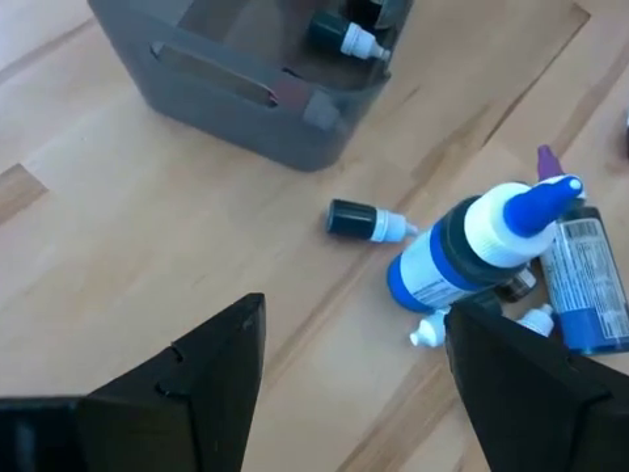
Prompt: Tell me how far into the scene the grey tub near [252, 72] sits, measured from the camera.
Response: About 17.3 cm.

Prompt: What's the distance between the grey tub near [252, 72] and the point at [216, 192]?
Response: I get 7.9 cm.

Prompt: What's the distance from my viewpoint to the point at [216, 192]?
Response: 23.4 cm or so.

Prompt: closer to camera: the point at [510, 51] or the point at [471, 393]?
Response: The point at [471, 393] is nearer the lens.

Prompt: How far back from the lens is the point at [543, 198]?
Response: About 12.8 cm from the camera.

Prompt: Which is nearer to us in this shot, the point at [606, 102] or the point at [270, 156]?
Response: The point at [270, 156] is closer to the camera.

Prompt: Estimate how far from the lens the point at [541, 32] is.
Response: Around 33.0 cm.

